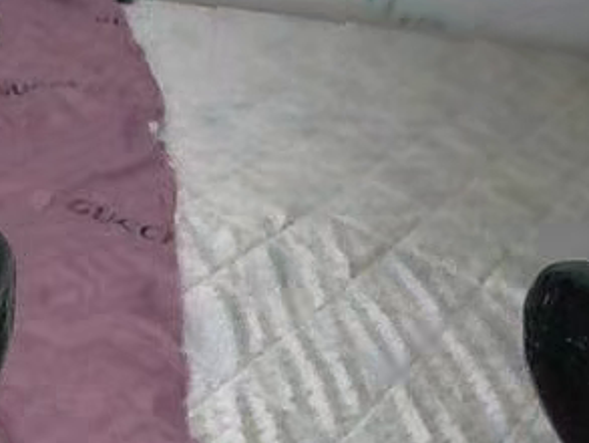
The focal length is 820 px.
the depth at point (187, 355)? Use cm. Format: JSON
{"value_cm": 63.3}
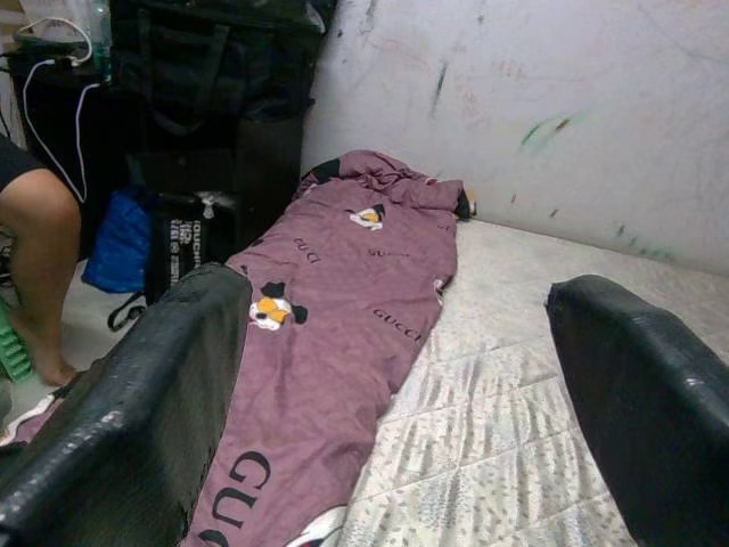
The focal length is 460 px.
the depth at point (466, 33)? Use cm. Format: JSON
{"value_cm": 121.3}
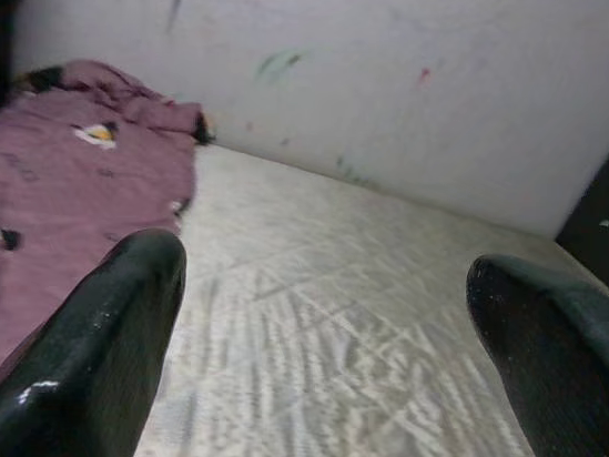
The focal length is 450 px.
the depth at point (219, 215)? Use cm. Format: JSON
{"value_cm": 97.5}
